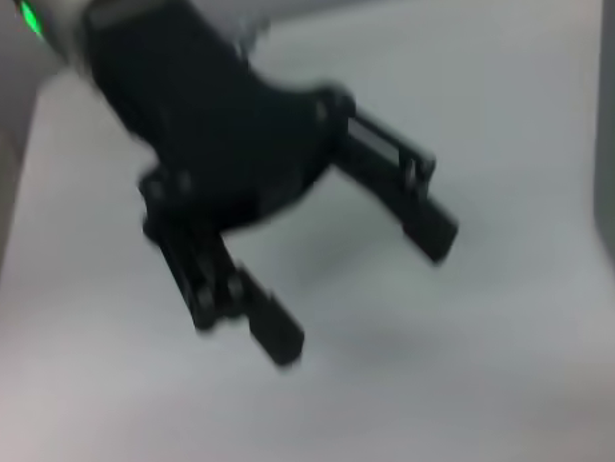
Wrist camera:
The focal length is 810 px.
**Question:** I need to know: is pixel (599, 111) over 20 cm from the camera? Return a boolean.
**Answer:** True

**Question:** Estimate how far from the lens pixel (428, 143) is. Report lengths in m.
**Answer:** ~0.481 m.

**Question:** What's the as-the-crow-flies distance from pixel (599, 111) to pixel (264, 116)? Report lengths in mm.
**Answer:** ~170 mm.

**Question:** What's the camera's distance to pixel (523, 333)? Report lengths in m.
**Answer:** ~0.376 m.

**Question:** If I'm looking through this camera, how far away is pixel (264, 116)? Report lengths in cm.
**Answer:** ~27.9 cm.

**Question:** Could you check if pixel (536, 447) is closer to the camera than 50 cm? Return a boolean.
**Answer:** True

